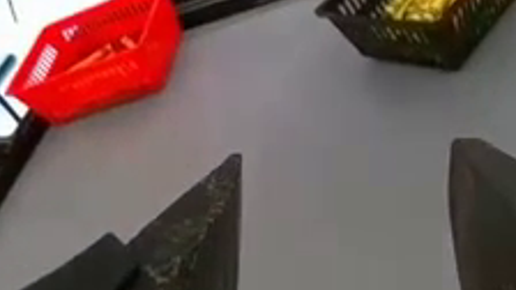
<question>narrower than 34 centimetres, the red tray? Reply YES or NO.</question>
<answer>YES</answer>
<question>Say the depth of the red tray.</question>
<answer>approximately 67.9 centimetres</answer>
